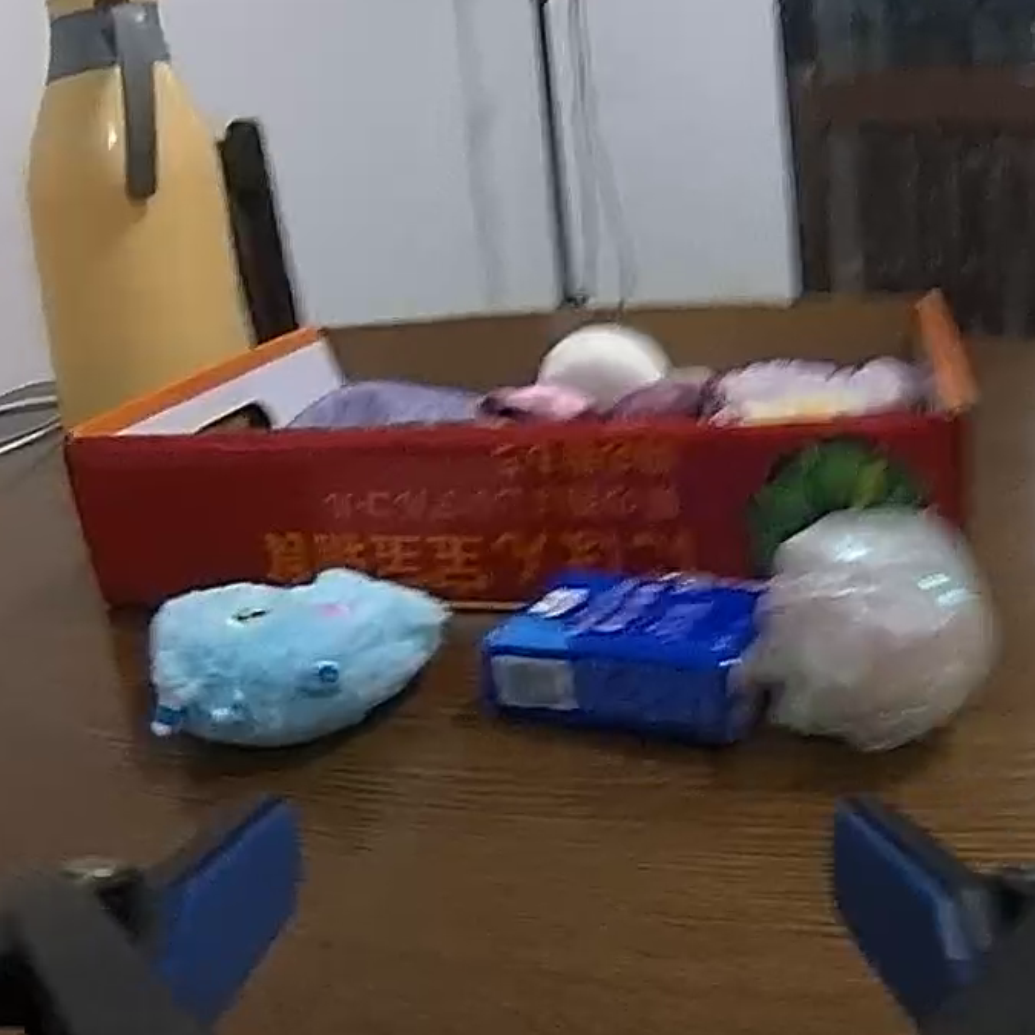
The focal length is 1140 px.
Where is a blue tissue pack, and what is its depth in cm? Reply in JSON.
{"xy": [626, 661], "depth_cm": 30.0}
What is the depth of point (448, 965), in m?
0.226
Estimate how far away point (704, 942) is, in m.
0.225
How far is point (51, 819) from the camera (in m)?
0.289
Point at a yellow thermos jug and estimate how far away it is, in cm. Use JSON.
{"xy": [128, 207], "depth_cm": 66.8}
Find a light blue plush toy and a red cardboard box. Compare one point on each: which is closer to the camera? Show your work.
Light blue plush toy: at (290, 650), depth ≈ 30.3 cm
Red cardboard box: at (414, 497), depth ≈ 37.3 cm
Comparison: 30.3 < 37.3
Closer: light blue plush toy
